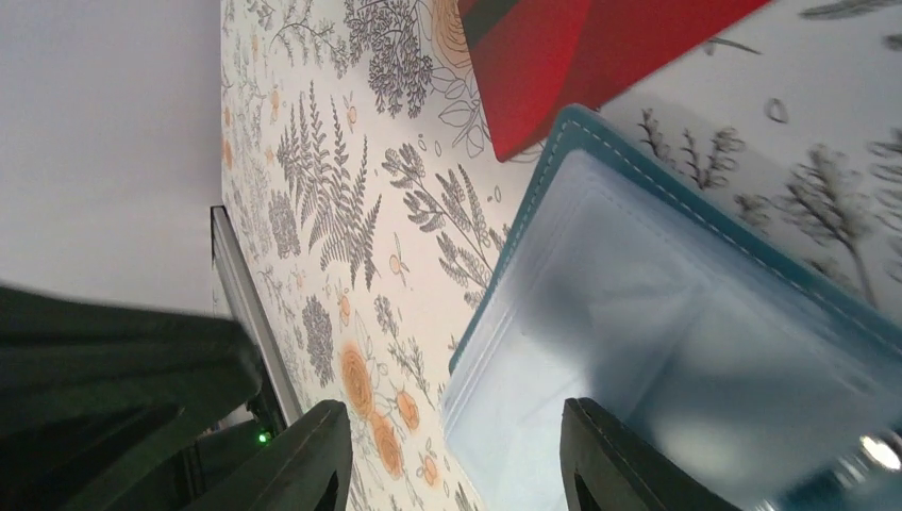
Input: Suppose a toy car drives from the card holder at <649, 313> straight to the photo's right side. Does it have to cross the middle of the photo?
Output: no
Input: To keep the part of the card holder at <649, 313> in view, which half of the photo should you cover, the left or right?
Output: left
